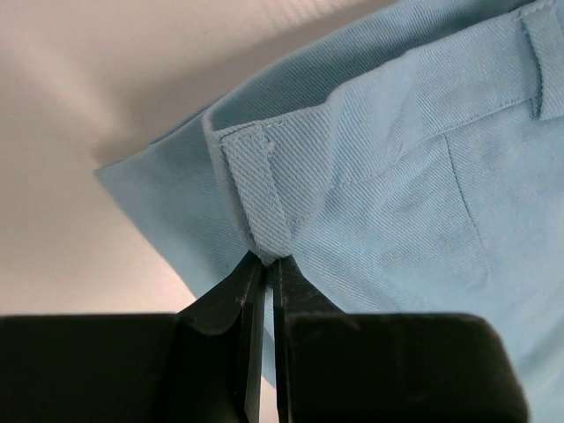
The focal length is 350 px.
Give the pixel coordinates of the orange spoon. Orange spoon not visible.
At which pixel can you see the trousers, and how far away, in centimetres? (397, 185), 19.4 centimetres
What's the range from the camera to the surface at (219, 78) (centimetres)? Leave out the unit. 16.4
